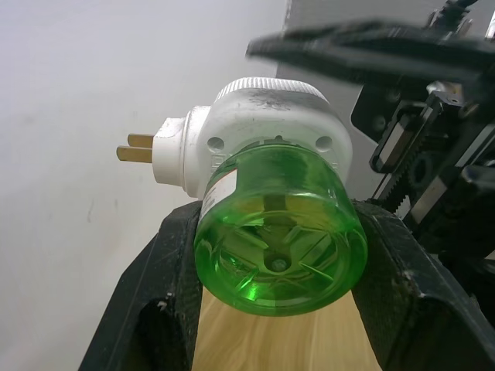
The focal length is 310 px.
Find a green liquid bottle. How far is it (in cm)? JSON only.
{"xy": [281, 249], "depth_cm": 7.2}
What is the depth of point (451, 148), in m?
0.106
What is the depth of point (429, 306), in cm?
5.6
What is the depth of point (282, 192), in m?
0.064
